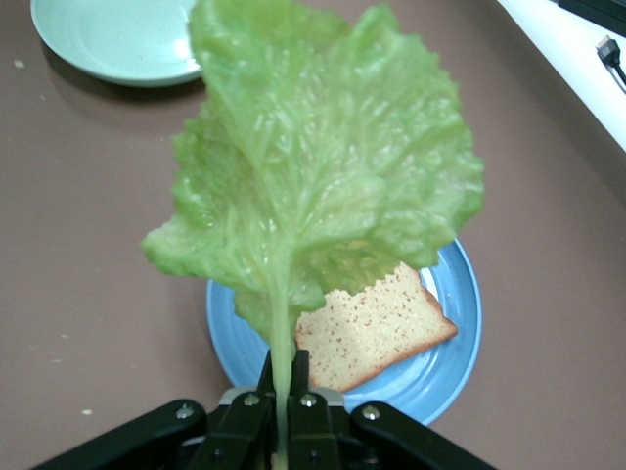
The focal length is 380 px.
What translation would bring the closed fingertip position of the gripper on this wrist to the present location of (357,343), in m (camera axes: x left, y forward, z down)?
(-0.040, 0.096, 0.013)

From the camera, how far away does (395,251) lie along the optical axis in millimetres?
121

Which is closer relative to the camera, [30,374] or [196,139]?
[196,139]

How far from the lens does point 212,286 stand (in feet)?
0.87

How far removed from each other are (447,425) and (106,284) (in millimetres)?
271

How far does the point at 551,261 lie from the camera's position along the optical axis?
1.101ft

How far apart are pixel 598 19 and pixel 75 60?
0.61m

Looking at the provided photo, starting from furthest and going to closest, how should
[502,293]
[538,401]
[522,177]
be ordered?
[522,177]
[502,293]
[538,401]

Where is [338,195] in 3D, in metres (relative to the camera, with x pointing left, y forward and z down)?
(-0.007, 0.114, -0.012)

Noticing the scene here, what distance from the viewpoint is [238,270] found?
12.1 cm

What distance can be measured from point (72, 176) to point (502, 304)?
37.3 centimetres

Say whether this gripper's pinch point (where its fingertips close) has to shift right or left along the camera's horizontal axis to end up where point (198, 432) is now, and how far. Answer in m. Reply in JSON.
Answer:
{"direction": "left", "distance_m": 0.023}

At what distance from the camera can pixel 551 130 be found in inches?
15.76

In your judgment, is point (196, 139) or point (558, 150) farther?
point (558, 150)

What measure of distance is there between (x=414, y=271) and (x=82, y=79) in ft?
1.14

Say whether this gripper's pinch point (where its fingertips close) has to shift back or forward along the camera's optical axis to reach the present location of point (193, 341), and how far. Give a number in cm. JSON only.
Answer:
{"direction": "forward", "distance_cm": 10.9}

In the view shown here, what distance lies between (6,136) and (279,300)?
1.109 ft

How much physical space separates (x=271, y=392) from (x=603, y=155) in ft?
1.44

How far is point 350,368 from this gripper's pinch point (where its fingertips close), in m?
0.10

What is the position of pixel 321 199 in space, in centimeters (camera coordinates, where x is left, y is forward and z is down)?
(-0.2, 11.4, -1.1)

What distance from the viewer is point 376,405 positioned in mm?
112

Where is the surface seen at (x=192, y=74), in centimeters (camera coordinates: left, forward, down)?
(11.3, 34.5, -14.8)

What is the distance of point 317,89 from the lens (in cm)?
11.1

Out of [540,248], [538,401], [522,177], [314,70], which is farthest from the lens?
[522,177]

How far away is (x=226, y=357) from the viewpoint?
24.8 centimetres

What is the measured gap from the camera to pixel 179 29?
0.38m

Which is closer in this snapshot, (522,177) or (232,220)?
(232,220)
